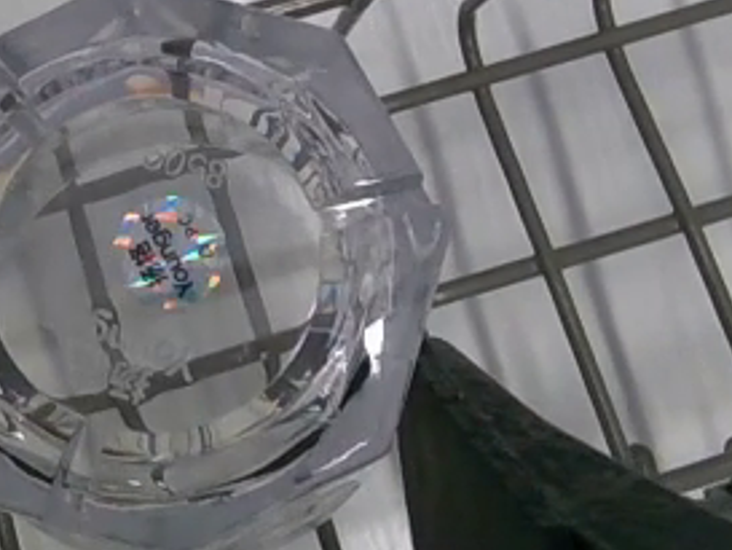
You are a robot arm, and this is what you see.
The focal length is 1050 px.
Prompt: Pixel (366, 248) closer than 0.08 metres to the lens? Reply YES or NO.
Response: NO

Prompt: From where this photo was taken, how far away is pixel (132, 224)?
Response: about 0.12 metres

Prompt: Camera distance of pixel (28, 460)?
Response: about 0.11 metres

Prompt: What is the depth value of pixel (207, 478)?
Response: about 0.12 metres

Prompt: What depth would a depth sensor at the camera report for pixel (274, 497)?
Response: about 0.12 metres

